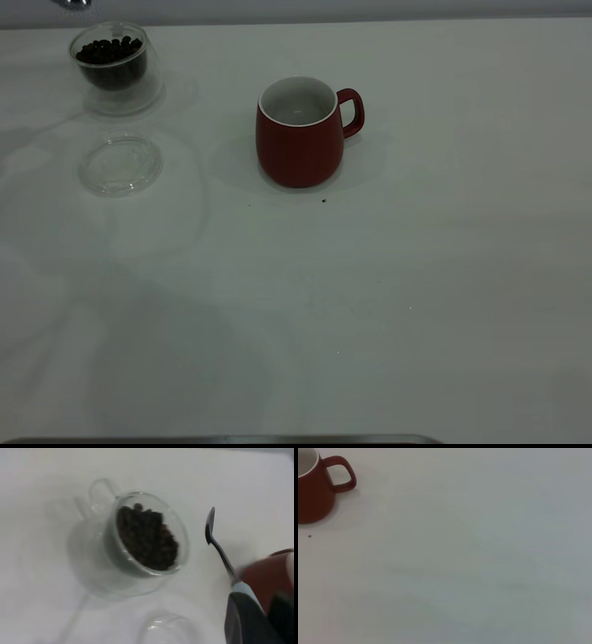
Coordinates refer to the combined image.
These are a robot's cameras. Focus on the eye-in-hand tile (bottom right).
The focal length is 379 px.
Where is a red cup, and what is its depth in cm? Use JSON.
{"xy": [304, 490], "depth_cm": 49.1}
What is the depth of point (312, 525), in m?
0.548
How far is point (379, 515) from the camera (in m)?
0.569
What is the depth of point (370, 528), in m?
0.555
